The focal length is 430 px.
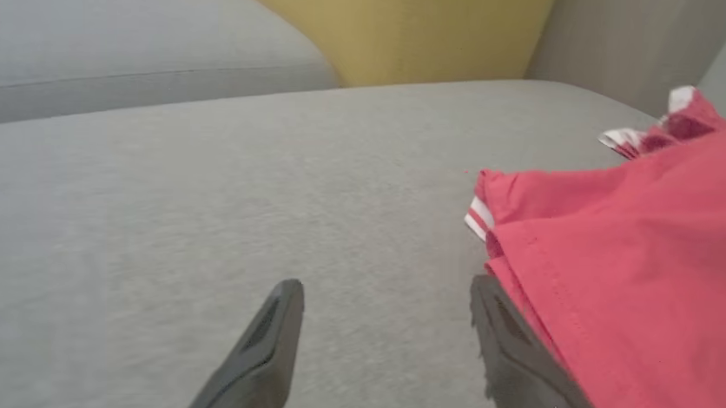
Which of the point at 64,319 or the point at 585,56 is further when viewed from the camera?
the point at 585,56

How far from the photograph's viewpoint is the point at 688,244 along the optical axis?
160 mm

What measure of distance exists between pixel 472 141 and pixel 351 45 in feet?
1.208

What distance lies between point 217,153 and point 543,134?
0.268 meters

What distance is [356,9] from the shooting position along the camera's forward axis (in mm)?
608

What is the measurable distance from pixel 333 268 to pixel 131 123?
170mm

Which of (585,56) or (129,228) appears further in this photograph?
(585,56)

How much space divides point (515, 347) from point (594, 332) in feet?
0.309

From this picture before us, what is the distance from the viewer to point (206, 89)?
1.645 feet

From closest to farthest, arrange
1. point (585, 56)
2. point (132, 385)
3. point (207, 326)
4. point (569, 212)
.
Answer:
point (132, 385) < point (207, 326) < point (569, 212) < point (585, 56)

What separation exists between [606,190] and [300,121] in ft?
0.647

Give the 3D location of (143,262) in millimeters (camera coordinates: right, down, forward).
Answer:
(-89, 24, 174)

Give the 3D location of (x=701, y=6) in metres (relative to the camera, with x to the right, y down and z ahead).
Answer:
(0.469, -0.276, 0.582)

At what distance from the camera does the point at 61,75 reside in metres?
0.427

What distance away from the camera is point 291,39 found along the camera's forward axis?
596mm

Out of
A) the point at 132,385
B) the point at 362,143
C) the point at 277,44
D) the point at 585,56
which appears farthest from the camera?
the point at 585,56

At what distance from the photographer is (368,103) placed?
1.168 feet

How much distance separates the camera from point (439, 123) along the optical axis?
0.345m

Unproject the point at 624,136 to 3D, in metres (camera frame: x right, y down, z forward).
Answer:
(0.225, -0.058, 0.361)

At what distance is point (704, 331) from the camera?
5.48 inches

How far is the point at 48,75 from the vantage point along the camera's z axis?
1.382 ft

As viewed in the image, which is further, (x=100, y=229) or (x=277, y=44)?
(x=277, y=44)

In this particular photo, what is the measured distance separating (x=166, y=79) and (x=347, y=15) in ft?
0.892
